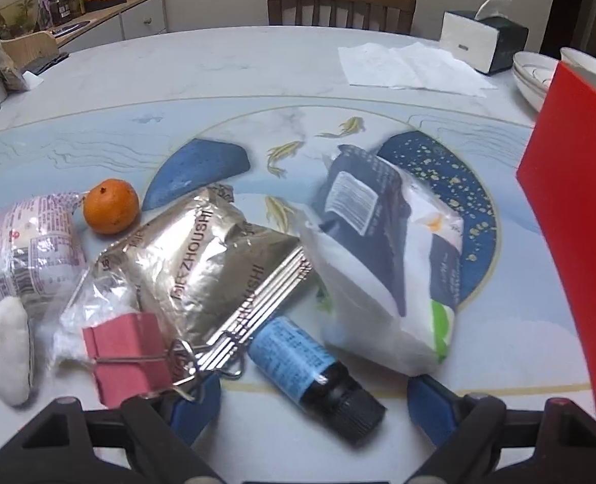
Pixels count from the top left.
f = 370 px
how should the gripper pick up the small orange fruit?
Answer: gently, without squeezing hard
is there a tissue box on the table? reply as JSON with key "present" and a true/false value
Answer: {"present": true}
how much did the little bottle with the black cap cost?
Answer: Can't tell the price from a photo.
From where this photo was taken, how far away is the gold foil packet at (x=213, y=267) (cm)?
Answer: 17.4
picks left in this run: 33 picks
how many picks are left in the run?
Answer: 33 picks
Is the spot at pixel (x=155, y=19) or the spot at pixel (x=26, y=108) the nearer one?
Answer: spot at pixel (x=26, y=108)
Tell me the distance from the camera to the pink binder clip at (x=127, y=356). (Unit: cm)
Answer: 13.3
